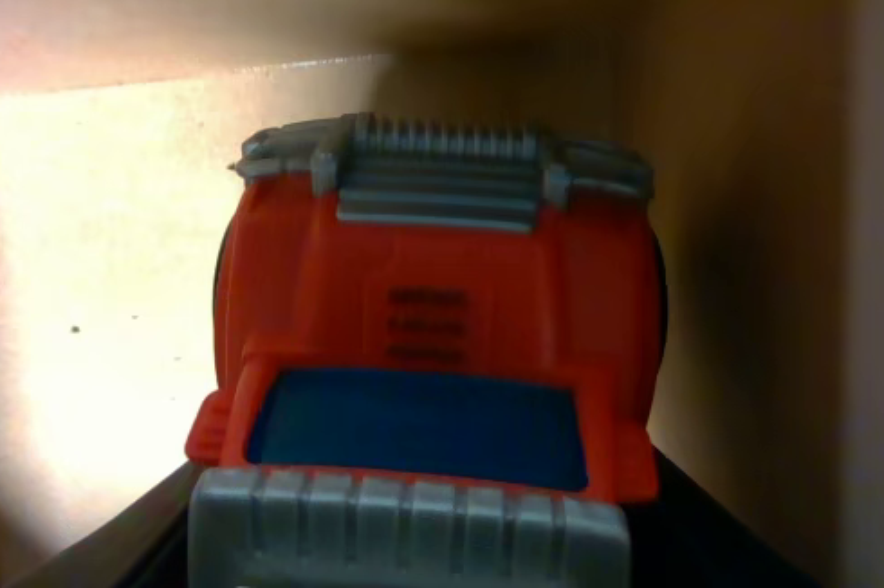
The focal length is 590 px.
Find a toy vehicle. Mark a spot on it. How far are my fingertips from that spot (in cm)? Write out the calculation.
Where the fingertips would meet: pixel (428, 475), depth: about 9.5 cm
Toy vehicle: pixel (421, 442), depth: about 6.6 cm
Forward = object depth - fingertip depth = 6.6 - 9.5 = -2.9 cm
Right of the fingertips: about -0.1 cm
Down from the fingertips: about -1.4 cm
Straight-line distance = sqrt(forward^2 + right^2 + down^2) = sqrt((-2.9)^2 + (-0.1)^2 + (-1.4)^2) = 3.2 cm
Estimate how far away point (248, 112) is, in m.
0.14
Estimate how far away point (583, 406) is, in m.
0.07
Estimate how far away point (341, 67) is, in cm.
13.9
